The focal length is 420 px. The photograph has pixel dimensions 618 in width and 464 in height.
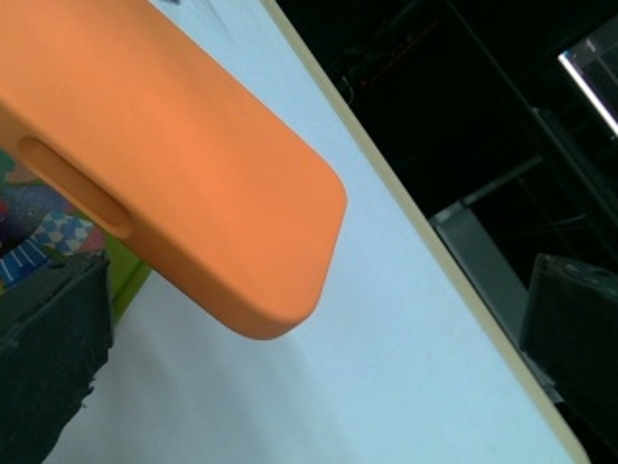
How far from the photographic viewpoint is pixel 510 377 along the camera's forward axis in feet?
1.242

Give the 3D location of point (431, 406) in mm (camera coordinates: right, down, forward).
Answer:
(78, 112, 276)

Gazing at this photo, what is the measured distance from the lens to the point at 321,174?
133mm

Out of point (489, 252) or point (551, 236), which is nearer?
point (551, 236)

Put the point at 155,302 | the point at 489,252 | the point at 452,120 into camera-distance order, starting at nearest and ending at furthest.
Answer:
the point at 155,302 → the point at 452,120 → the point at 489,252

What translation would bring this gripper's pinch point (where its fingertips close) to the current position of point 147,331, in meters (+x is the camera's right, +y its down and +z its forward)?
(-0.065, 0.034, 0.052)

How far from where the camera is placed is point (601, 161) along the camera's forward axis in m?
1.077

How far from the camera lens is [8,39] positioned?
0.258 ft

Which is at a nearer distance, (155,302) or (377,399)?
(155,302)

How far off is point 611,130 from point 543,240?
44.1 centimetres

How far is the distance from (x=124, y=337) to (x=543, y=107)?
1.217 metres

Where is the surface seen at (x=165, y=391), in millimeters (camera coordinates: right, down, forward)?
(-56, 62, 158)

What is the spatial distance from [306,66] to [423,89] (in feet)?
3.431

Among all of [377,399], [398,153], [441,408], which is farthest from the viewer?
[398,153]

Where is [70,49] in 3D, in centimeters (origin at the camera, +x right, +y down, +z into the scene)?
(-5.3, -4.1, 8.8)

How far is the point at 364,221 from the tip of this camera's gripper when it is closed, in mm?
235

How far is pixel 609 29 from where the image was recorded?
3.240ft

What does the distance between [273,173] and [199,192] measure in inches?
1.12

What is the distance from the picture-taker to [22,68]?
0.077m

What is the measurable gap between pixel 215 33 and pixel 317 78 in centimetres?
17.9

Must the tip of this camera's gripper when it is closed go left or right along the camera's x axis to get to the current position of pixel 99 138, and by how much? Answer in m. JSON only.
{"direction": "left", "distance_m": 0.042}

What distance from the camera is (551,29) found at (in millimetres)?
1052

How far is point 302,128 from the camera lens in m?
0.352

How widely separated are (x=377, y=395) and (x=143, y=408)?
0.142m

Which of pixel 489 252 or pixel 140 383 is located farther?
pixel 489 252

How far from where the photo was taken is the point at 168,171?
9.0 cm

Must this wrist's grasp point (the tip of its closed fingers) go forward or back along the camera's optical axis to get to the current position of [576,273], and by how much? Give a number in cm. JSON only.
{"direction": "back", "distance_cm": 3.2}
